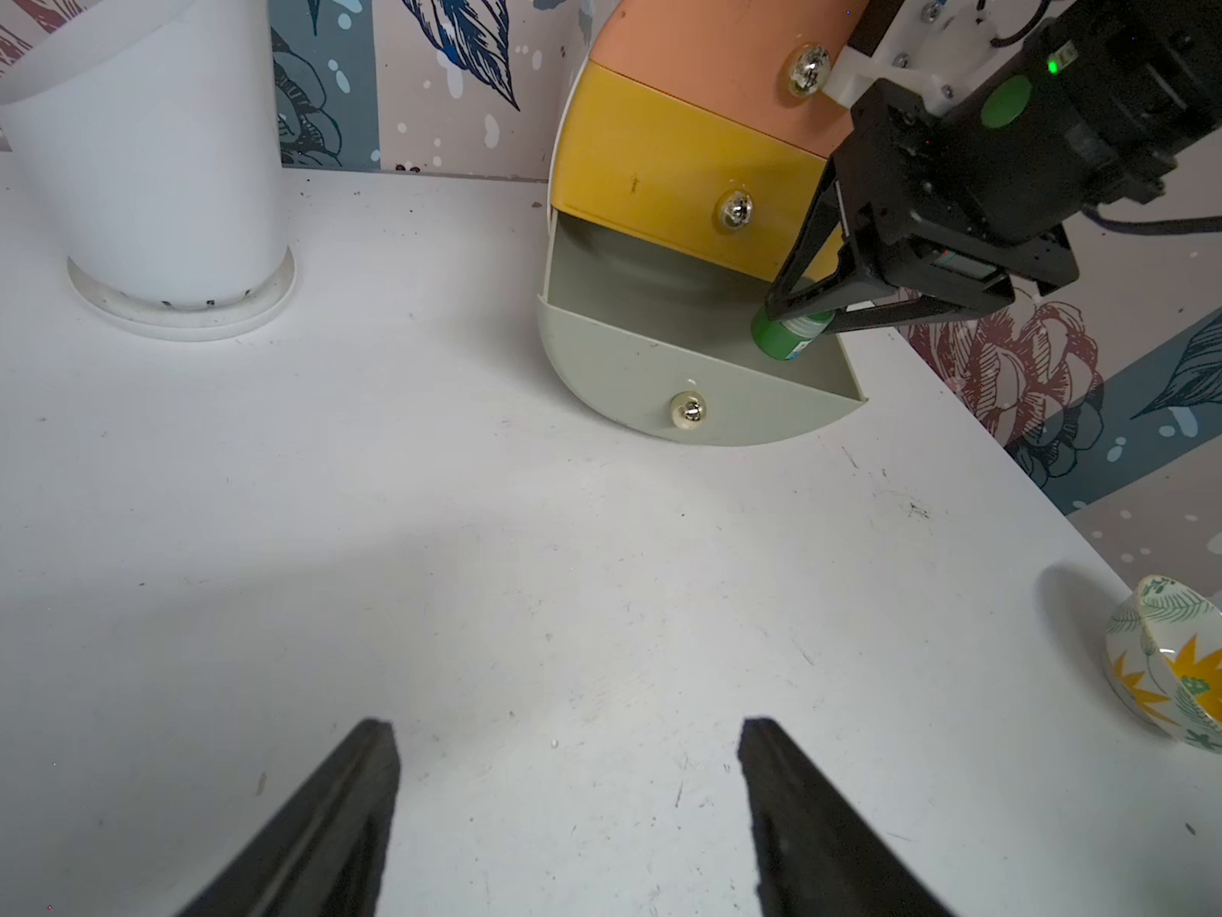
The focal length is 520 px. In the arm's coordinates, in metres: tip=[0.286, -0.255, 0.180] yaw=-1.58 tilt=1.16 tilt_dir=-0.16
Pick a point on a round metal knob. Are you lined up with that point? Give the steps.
Round metal knob: at (812, 59)
Spot straight below the gripper: (449, 822)
Gap right in the image ≈ 0.118 m
Gap up in the image ≈ 0.296 m
Image right, in the arm's axes = (cos(yaw), sin(yaw)) = (cos(-1.58), sin(-1.58)) = (-0.009, -1.000)
Image up, in the arm's axes = (-sin(yaw), cos(yaw)) = (1.000, -0.009)
Move = gap right × image right + gap up × image up = 0.118 × (-0.009, -1.000) + 0.296 × (1.000, -0.009) = (0.295, -0.121) m
Goal = tip + move = (0.286, -0.255) + (0.295, -0.121) = (0.581, -0.376) m
Distance to move = √(0.295² + (-0.121)²) = 0.319 m
Lined up (within 0.02 m)? 0.319 ≥ 0.02, so no
